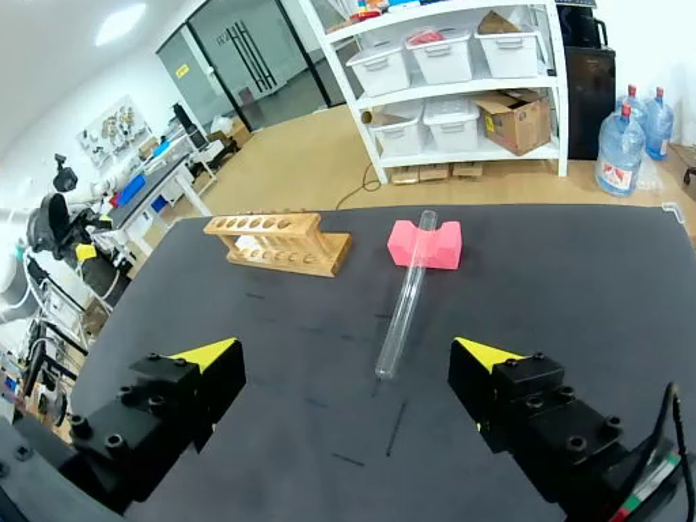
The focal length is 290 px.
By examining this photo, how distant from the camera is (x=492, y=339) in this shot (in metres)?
0.25

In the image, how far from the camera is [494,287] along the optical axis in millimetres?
286

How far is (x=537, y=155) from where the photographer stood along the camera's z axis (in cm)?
123.3

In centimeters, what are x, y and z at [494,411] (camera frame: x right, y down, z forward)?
(4.3, 4.6, 7.0)

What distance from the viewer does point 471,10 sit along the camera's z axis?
1.01m

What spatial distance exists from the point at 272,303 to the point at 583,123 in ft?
5.77

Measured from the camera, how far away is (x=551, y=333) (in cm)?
22.6

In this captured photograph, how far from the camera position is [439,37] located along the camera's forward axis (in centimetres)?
94.9

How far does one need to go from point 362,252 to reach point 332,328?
0.12m

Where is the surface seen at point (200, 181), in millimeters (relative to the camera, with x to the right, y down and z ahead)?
(-2042, -1065, 3485)

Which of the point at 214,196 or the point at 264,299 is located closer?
the point at 264,299

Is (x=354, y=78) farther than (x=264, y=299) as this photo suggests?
Yes

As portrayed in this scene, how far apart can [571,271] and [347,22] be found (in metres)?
1.51

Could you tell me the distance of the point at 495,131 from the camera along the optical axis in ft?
4.24

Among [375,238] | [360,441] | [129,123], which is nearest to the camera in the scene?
[360,441]

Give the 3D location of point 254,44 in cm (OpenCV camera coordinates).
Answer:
(-126.3, -283.1, 284.6)

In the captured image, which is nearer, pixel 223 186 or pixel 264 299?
pixel 264 299

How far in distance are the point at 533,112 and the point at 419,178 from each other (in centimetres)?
80.0

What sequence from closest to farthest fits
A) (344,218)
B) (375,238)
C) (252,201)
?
(375,238) → (344,218) → (252,201)

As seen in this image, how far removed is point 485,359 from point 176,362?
0.319 ft

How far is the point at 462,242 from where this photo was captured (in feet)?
1.12

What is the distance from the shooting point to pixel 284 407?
289 mm

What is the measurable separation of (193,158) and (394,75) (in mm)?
3164
